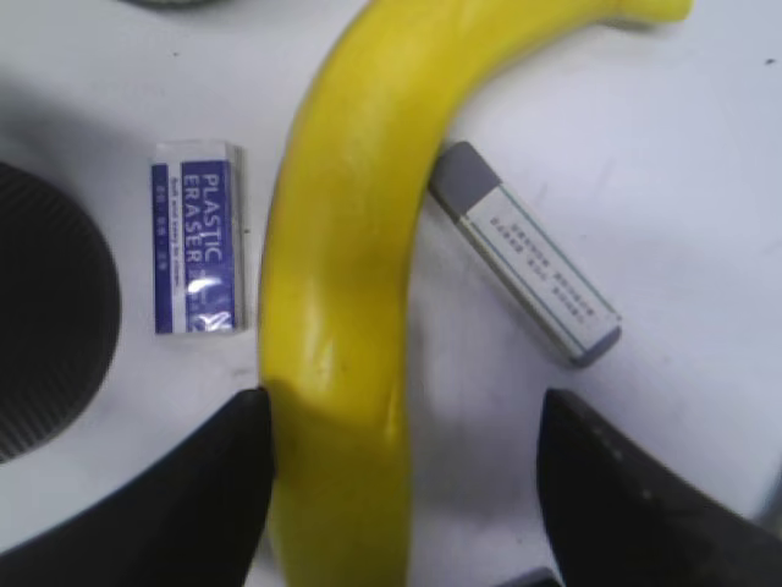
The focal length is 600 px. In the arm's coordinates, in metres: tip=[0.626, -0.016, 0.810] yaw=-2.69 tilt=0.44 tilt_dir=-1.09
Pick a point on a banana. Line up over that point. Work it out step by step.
Banana: at (370, 125)
Spot straight below the gripper: (402, 421)
Error right in the picture ≈ -0.007 m
Error up in the picture ≈ 0.064 m
Picture right, in the arm's axes = (cos(yaw), sin(yaw)) = (cos(-2.69), sin(-2.69)) = (-0.900, -0.436)
Picture up, in the arm's axes = (-sin(yaw), cos(yaw)) = (0.436, -0.900)
Move = error right × picture right + error up × picture up = -0.007 × (-0.900, -0.436) + 0.064 × (0.436, -0.900) = (0.034, -0.055) m
Goal = tip + move = (0.626, -0.016) + (0.034, -0.055) = (0.660, -0.071) m
Distance to move = √(0.034² + (-0.055)²) = 0.065 m
Lined up before moving (within 0.02 m)? 0.065 ≥ 0.02, so no
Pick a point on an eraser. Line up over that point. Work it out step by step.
Eraser: at (199, 286)
Spot straight below the gripper: (402, 421)
Error right in the picture ≈ -0.051 m
Error up in the picture ≈ 0.030 m
Picture right, in the arm's axes = (cos(yaw), sin(yaw)) = (cos(-2.69), sin(-2.69)) = (-0.900, -0.436)
Picture up, in the arm's axes = (-sin(yaw), cos(yaw)) = (0.436, -0.900)
Move = error right × picture right + error up × picture up = -0.051 × (-0.900, -0.436) + 0.030 × (0.436, -0.900) = (0.059, -0.005) m
Goal = tip + move = (0.626, -0.016) + (0.059, -0.005) = (0.685, -0.021) m
Distance to move = √(0.059² + (-0.005)²) = 0.059 m
Lined up before moving (within 0.02 m)? 0.059 ≥ 0.02, so no
